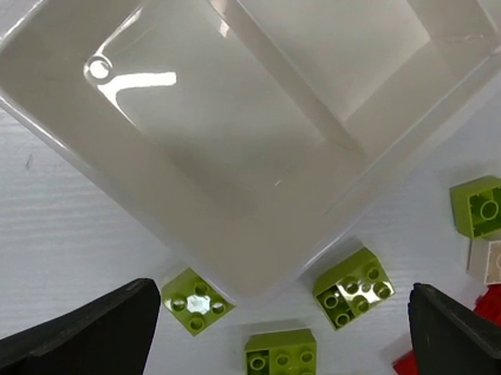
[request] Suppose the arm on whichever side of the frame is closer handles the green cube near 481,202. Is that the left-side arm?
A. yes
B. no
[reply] B
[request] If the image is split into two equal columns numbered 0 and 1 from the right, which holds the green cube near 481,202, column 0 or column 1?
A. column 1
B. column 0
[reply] B
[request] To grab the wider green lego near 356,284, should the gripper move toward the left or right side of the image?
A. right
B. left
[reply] A
